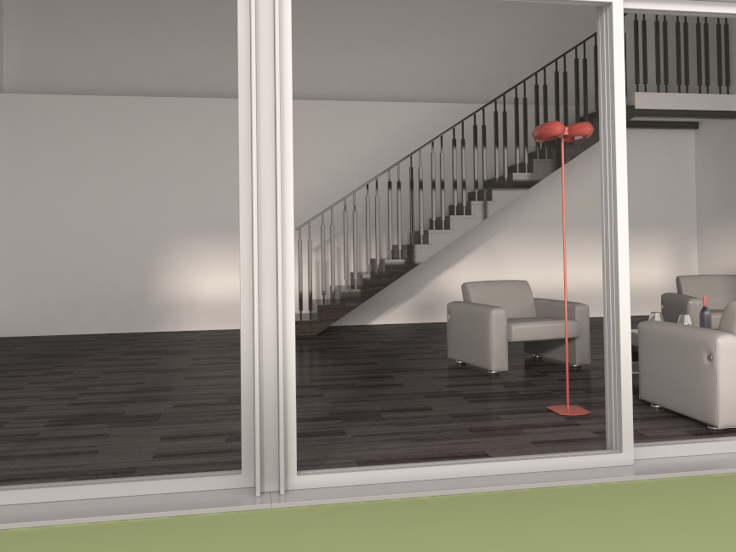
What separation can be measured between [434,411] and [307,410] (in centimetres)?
81

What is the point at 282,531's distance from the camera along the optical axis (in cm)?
284

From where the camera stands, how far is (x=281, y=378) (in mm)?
3168

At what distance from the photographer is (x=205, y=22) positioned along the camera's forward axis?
10.6m

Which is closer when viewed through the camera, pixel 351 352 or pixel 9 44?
pixel 351 352

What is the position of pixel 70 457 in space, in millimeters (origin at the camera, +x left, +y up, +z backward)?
(1504, -912, -3894)

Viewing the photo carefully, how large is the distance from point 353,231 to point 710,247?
527cm

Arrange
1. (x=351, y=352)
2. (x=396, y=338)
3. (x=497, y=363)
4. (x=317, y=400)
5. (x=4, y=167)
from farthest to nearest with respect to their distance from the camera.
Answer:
(x=4, y=167)
(x=396, y=338)
(x=351, y=352)
(x=497, y=363)
(x=317, y=400)

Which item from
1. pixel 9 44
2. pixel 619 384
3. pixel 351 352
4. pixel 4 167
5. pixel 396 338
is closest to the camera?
pixel 619 384

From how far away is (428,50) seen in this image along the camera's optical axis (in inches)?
440

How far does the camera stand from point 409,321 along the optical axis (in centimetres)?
1023

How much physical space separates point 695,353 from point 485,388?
1.65 metres

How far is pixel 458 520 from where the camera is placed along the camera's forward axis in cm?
292

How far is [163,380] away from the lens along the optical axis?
20.0 ft

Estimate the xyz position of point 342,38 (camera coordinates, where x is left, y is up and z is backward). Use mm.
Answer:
(378, 3503, -10939)

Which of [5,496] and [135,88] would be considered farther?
[135,88]

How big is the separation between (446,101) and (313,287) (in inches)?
142

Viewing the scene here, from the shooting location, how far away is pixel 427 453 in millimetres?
3840

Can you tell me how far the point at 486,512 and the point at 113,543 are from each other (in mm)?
1386

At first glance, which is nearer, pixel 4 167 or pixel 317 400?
pixel 317 400

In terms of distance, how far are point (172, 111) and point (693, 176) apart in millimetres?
7420

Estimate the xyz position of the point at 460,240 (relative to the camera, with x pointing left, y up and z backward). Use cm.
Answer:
(-127, 49, -1032)

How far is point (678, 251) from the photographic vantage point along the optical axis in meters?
10.9
